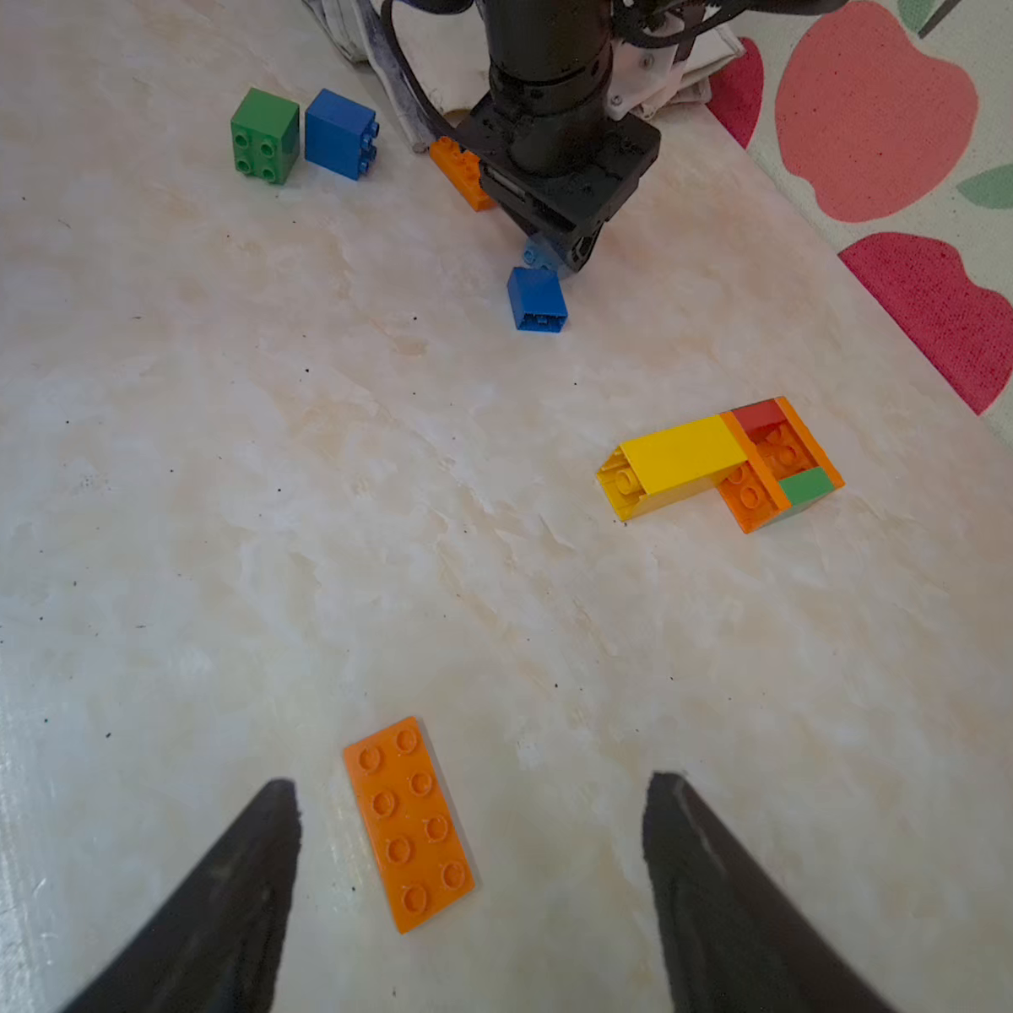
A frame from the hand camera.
Q1. What's the distance from my viewpoint to the orange plate?
A1. 8.9 inches

Q2. Teleop here, how wide is the orange plate so I can set the jaws?
A2. 1.3 inches

